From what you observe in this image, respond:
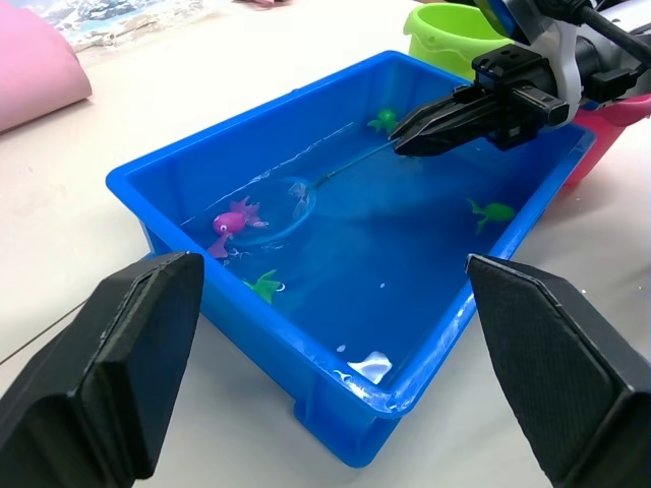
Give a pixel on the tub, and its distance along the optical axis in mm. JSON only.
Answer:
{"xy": [184, 218], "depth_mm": 268}

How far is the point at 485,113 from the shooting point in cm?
24.9

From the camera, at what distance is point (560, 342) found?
0.214 ft

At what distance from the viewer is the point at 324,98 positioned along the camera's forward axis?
313 millimetres

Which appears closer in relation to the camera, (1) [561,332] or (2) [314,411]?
(1) [561,332]

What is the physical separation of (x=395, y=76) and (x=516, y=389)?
0.336m

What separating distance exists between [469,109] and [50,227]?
0.312 m

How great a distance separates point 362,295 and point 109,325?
19.8cm

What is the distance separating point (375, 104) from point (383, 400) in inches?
11.71

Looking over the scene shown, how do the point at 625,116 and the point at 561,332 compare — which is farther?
the point at 625,116

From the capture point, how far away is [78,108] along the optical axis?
1.421 feet

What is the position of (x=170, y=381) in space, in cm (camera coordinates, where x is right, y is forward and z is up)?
(-2.8, 7.6, -2.6)

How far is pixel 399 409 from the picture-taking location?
143 mm

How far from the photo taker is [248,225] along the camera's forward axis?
0.907 ft

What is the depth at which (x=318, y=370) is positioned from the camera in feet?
0.508

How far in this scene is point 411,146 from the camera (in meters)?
0.259

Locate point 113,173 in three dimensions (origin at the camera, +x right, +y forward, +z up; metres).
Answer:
(-0.114, 0.220, 0.039)
